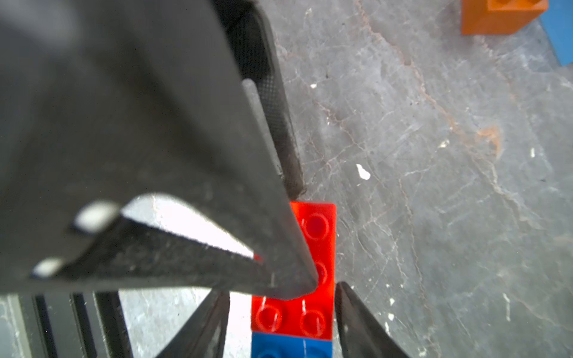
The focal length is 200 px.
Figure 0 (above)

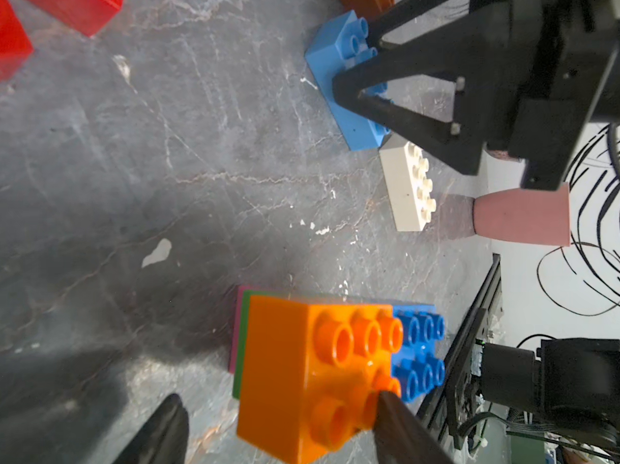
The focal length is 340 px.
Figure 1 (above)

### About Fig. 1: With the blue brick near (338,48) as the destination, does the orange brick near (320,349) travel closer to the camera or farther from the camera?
Farther.

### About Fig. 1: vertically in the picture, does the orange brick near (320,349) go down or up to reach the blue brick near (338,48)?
Up.

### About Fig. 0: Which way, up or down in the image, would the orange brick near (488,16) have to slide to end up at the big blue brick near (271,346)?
Down.

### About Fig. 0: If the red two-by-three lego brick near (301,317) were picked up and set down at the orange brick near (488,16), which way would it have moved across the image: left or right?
Right.

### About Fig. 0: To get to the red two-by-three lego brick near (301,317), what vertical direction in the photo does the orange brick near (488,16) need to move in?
Down.

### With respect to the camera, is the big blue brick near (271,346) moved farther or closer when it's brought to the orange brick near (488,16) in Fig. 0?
Farther.

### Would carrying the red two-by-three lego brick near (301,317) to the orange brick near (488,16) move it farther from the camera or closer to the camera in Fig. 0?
Farther.

